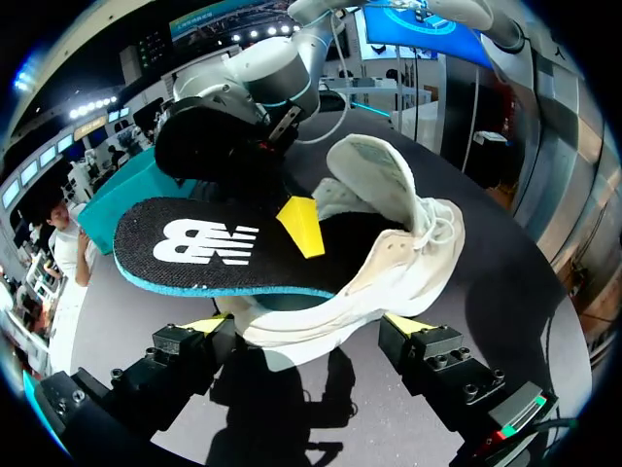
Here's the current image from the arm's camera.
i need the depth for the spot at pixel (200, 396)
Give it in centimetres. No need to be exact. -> 15
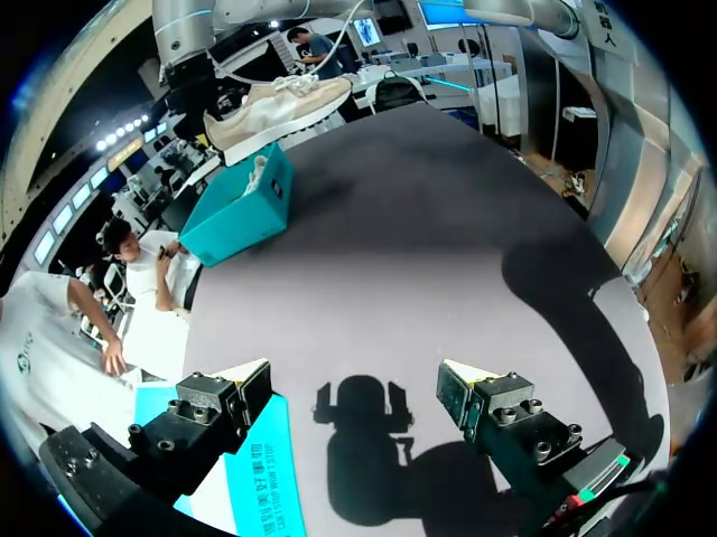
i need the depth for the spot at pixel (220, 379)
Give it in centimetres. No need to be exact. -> 7
